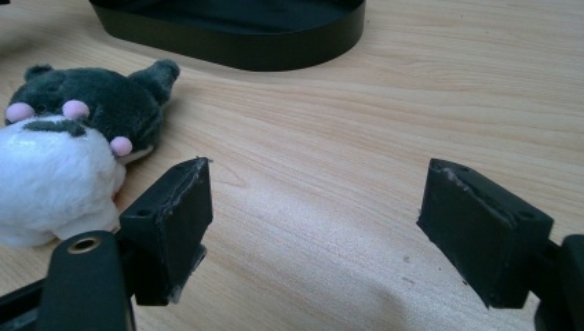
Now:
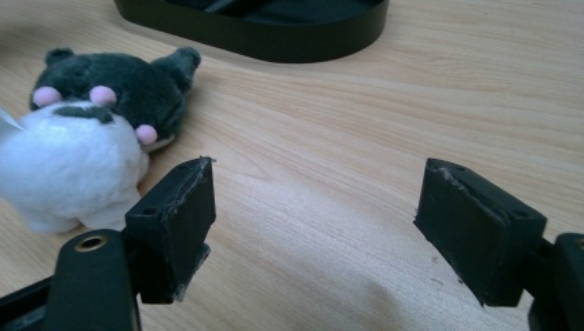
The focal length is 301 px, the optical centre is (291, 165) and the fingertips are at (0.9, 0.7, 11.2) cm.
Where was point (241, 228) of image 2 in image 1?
[216, 234]
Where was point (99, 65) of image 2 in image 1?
[74, 80]
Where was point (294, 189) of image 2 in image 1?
[268, 194]
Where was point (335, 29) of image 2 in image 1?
[312, 36]
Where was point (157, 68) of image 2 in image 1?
[134, 81]
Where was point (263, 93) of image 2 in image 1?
[242, 101]
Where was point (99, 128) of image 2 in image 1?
[70, 141]
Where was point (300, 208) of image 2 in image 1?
[275, 213]
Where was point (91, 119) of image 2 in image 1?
[62, 132]
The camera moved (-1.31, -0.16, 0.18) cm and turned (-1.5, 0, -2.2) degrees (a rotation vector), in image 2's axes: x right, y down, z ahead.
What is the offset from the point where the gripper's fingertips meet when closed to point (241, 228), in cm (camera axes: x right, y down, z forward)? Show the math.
Match in image 1: (216, 234)
Lens distortion: small
Without the rotation = (216, 234) rotated by (1.5, 0, 2.2) degrees = (214, 223)
Disparity in x = 214 − 241 = -27 px
Pixels from centre = 214 − 291 = -77 px
Depth = (focal length × move right − pixels from centre × move ahead) ÷ disparity = (301 × (-1.31) − (-77) × 0.18) ÷ (-27) = (-394.31 − (-13.86)) ÷ (-27) = -380.45 ÷ (-27) = 14.1 cm
Right of the camera = (x − centre x) × depth ÷ focal length = (241 − 291) × 14.1 ÷ 301 = -2.3 cm
Down from the camera = (y − centre y) × depth ÷ focal length = (228 − 165) × 14.1 ÷ 301 = 3.0 cm
From the fingertips = (right, down, depth) − fingertips = (-2.3, 3.0, 14.1) − (0.9, 0.7, 11.2) = (-3.2, 2.3, 2.9) cm
Between the fingers? no
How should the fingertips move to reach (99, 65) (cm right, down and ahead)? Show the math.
Match in image 1: (74, 80)
Lens distortion: small
Without the rotation = (74, 80) rotated by (1.5, 0, 2.2) degrees = (76, 63)
Disparity in x = 76 − 99 = -23 px
Pixels from centre = 76 − 291 = -215 px
Depth = (focal length × move right − pixels from centre × move ahead) ÷ disparity = (301 × (-1.31) − (-215) × 0.18) ÷ (-23) = (-394.31 − (-38.7)) ÷ (-23) = -355.61 ÷ (-23) = 15.5 cm
Right of the camera = (x − centre x) × depth ÷ focal length = (99 − 291) × 15.5 ÷ 301 = -9.9 cm
Down from the camera = (y − centre y) × depth ÷ focal length = (65 − 165) × 15.5 ÷ 301 = -5.1 cm
From the fingertips = (right, down, depth) − fingertips = (-9.9, -5.1, 15.5) − (0.9, 0.7, 11.2) = (-10.8, -5.8, 4.3) cm
Between the fingers? no
